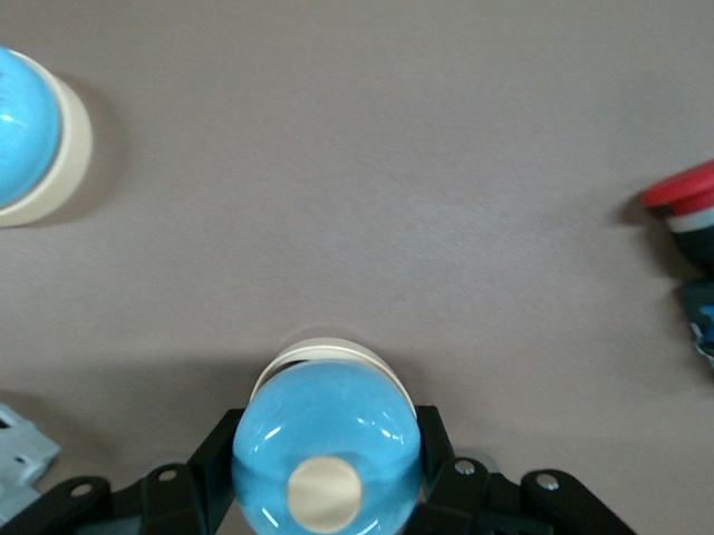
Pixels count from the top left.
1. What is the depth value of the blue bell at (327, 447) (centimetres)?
11.6
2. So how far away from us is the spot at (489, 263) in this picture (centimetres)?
16.4
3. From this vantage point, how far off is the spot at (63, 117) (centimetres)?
15.3
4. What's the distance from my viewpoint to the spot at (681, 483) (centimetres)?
15.8
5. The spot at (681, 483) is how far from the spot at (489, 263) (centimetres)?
10.7
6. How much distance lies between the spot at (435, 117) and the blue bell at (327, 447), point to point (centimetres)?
12.5
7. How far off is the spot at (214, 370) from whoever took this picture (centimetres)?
15.9
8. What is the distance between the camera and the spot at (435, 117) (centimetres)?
16.8
